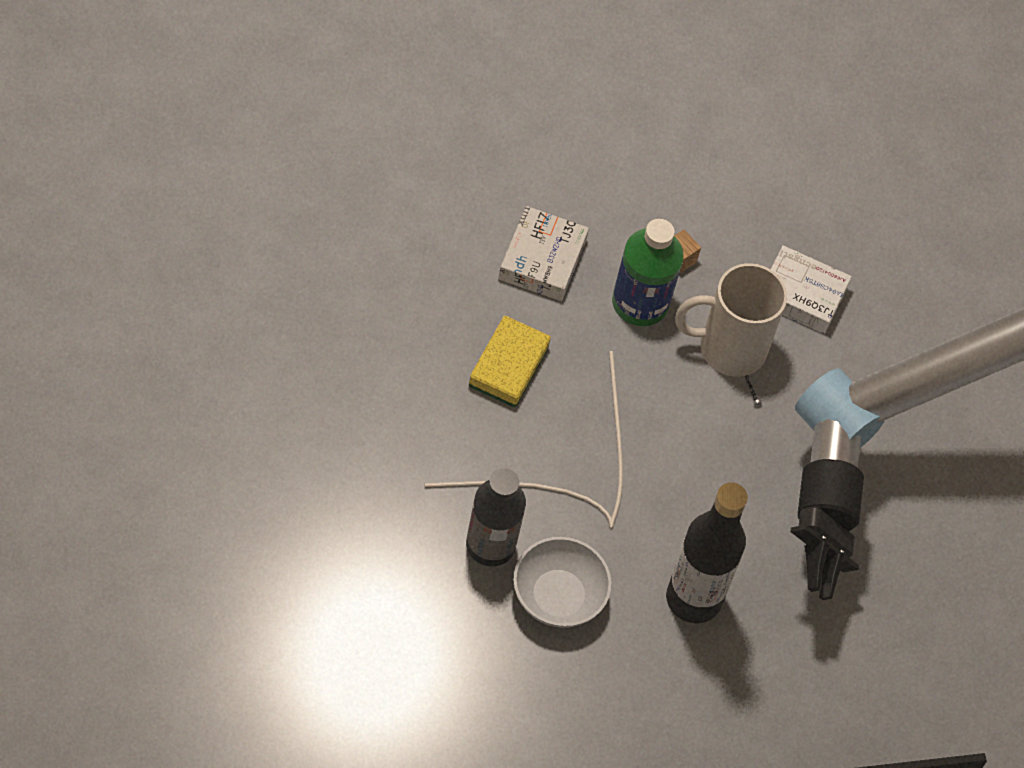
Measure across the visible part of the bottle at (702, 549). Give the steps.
Actual size ~ 5.9 cm
Opposite edges: (683, 542), (738, 562)
Apparent size = sqrt((738 - 683)**2 + (562 - 542)**2) = 59 px
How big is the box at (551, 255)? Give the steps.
Actual size ~ 7.6 cm
Opposite edges: (511, 242), (576, 264)
Apparent size = sqrt((576 - 511)**2 + (264 - 242)**2) = 69 px
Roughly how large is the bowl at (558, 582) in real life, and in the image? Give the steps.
Actual size ~ 9.9 cm
Opposite edges: (514, 582), (610, 582)
Apparent size = 610 - 514 = 96 px
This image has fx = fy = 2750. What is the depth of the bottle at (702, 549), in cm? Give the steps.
Depth = focal length * actual size / apparent size = 2750 * 5.9 / 59 = 275.0 cm
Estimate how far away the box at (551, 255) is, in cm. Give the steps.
Depth = focal length * actual size / apparent size = 2750 * 7.6 / 69 = 302.9 cm
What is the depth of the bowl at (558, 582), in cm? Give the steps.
Depth = focal length * actual size / apparent size = 2750 * 9.9 / 96 = 283.6 cm
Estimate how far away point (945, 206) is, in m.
3.151
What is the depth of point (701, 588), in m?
2.786
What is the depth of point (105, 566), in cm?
282.0
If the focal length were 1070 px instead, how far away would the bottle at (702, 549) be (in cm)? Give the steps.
Depth = focal length * actual size / apparent size = 1070 * 5.9 / 59 = 107.0 cm
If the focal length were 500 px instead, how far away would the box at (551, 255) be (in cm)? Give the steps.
Depth = focal length * actual size / apparent size = 500 * 7.6 / 69 = 55.1 cm
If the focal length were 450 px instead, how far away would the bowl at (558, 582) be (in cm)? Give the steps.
Depth = focal length * actual size / apparent size = 450 * 9.9 / 96 = 46.4 cm
